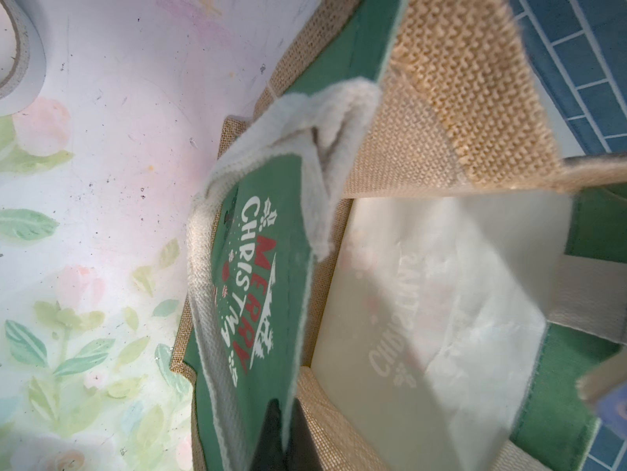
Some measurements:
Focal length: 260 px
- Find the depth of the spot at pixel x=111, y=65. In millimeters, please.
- Estimated at 211 mm.
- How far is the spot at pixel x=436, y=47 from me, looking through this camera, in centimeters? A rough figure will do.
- 8 cm, roughly.
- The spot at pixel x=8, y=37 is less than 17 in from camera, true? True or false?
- true
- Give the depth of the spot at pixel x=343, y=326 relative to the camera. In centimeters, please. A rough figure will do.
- Roughly 25 cm.
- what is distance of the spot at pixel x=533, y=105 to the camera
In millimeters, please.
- Roughly 81 mm.
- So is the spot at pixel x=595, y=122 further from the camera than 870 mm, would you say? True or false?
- false
